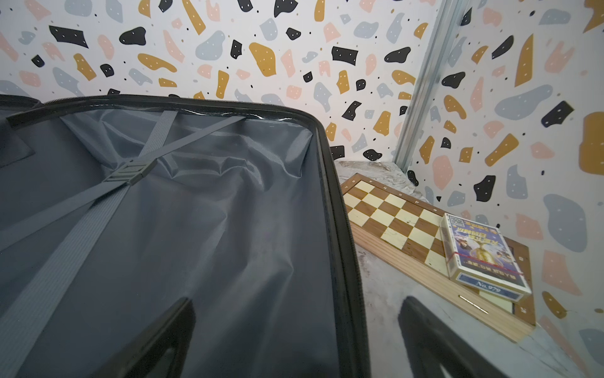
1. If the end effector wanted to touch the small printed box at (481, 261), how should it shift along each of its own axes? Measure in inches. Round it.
Move 7 inches right, 3 inches down and 4 inches forward.
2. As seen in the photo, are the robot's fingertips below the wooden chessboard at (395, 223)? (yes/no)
Yes.
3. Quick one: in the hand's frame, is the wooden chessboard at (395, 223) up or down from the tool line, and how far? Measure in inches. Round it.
The TCP, moving up or down in the gripper frame to center on the wooden chessboard at (395, 223), needs to go 3 inches down.
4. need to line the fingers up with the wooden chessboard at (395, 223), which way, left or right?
Hmm, right.
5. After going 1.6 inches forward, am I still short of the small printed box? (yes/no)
yes
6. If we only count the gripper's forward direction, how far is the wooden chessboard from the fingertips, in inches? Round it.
It's 7 inches.
